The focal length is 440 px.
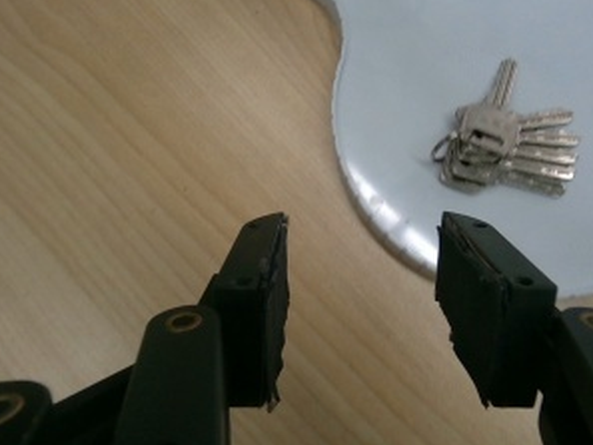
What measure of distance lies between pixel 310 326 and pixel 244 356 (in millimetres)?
118

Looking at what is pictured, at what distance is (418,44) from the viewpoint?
202mm

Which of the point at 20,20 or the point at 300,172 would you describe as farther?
the point at 20,20

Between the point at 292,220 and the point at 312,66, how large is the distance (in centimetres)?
8.0

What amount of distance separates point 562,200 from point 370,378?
0.111 m

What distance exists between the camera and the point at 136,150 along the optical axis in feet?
0.730

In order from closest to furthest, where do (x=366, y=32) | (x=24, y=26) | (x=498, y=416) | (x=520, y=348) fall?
(x=520, y=348) → (x=498, y=416) → (x=366, y=32) → (x=24, y=26)

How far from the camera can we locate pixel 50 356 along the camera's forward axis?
0.206 metres

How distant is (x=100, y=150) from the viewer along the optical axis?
225mm

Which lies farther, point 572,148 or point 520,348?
point 572,148

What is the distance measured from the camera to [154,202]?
215 mm

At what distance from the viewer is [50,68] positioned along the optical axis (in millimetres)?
241

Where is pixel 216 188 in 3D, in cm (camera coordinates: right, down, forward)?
(-3.8, -1.6, 21.1)

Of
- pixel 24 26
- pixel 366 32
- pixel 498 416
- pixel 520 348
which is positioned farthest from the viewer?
pixel 24 26

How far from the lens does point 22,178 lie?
22.9 centimetres

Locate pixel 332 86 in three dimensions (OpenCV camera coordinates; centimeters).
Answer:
(1.8, -6.7, 21.4)

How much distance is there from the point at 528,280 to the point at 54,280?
0.692 feet

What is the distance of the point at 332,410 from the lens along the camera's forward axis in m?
0.182

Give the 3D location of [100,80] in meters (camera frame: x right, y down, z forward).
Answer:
(-0.102, -0.074, 0.234)

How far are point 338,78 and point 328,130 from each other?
0.024 metres

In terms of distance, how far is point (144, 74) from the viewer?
23.2 cm

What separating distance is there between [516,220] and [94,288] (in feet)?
0.631

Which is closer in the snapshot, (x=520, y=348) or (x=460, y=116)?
(x=520, y=348)
